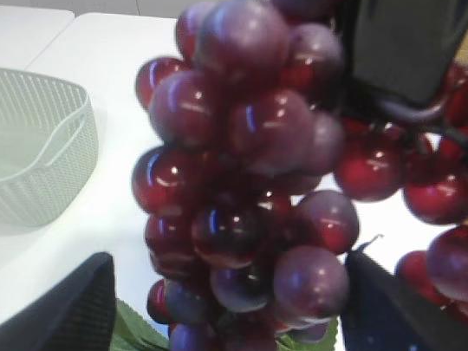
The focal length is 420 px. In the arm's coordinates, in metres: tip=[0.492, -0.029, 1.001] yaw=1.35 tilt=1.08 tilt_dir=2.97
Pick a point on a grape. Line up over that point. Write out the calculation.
Grape: at (194, 342)
Spot straight below the gripper: (226, 280)
Gap right in the image ≈ -0.010 m
Gap up in the image ≈ -0.012 m
Image right, in the arm's axes = (cos(yaw), sin(yaw)) = (cos(1.35), sin(1.35)) = (0.219, 0.976)
Image up, in the arm's axes = (-sin(yaw), cos(yaw)) = (-0.976, 0.219)
Move = gap right * image right + gap up * image up = -0.010 * (0.219, 0.976) + (-0.012) * (-0.976, 0.219) = (0.010, -0.012) m
New position = tip + move = (0.492, -0.029) + (0.010, -0.012) = (0.502, -0.041) m
Length of the move = sqrt(0.010^2 + (-0.012)^2) = 0.016 m
Lined up before moving (within 0.02 m)? 0.016 < 0.02, so yes
